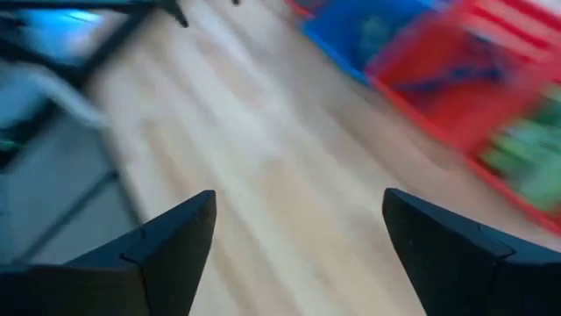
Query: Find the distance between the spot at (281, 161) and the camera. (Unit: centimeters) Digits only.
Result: 37.6
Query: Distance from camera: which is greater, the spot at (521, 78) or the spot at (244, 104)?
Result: spot at (244, 104)
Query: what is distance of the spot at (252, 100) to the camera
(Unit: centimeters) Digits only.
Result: 41.5
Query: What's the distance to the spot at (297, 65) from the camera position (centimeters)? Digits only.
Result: 40.3
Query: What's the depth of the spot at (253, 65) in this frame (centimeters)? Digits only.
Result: 43.0
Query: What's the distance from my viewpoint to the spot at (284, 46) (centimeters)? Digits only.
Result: 41.9
